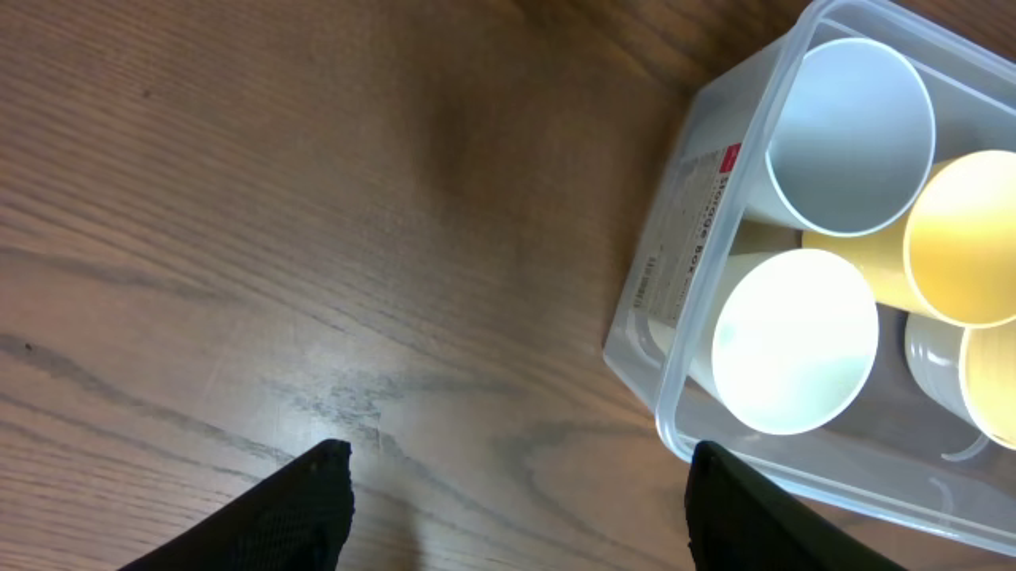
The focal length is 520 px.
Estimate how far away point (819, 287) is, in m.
0.211
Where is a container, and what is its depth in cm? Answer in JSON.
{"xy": [897, 462], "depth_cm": 32.8}
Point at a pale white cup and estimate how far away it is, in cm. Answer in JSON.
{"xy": [788, 343], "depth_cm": 21.3}
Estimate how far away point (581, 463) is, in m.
0.294
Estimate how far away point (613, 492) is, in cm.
30.0
